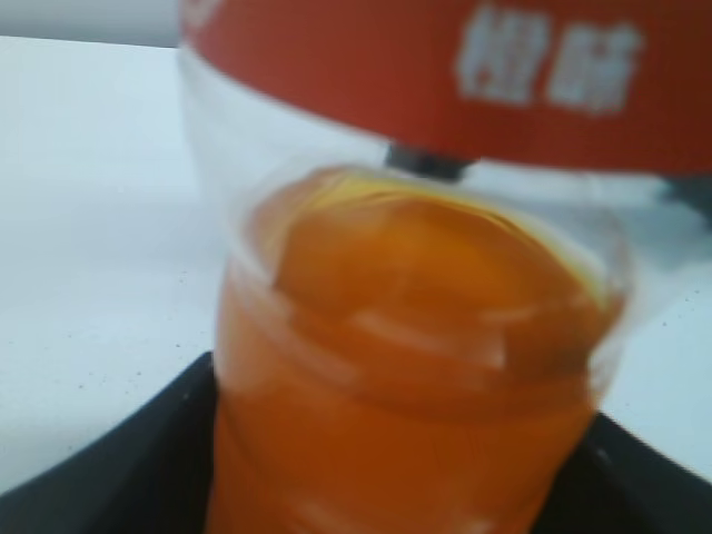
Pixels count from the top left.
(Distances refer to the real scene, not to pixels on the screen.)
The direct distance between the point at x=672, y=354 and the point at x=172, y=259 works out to 18.7 centimeters.
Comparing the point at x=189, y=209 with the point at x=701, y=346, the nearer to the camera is the point at x=701, y=346.
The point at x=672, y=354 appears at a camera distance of 19.8 centimeters.
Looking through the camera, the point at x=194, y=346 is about 18.0 centimeters away.
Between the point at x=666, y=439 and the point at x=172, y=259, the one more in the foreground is the point at x=666, y=439.
